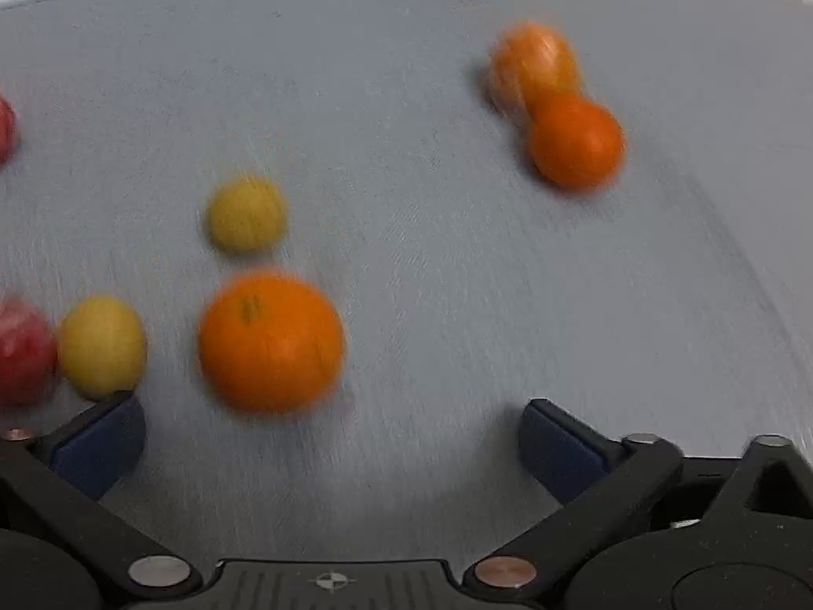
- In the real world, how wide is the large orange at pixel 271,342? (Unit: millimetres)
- About 37 millimetres.
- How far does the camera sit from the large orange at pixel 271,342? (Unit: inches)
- Its depth is about 5.4 inches.
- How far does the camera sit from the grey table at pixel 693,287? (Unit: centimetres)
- Roughly 17.6 centimetres from the viewpoint.
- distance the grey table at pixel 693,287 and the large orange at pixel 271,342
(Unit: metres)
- Best guess: 0.145 metres.
